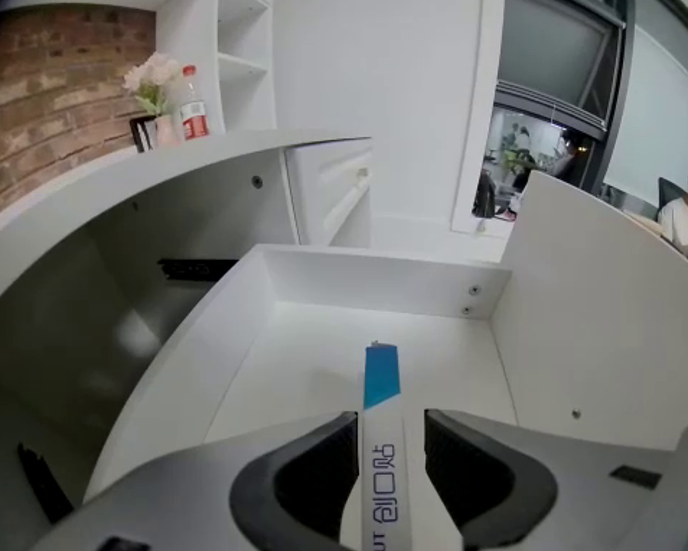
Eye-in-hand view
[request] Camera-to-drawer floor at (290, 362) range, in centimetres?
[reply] 22.1
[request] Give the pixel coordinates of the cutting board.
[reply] Not in frame.
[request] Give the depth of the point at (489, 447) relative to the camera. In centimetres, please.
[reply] 4.7
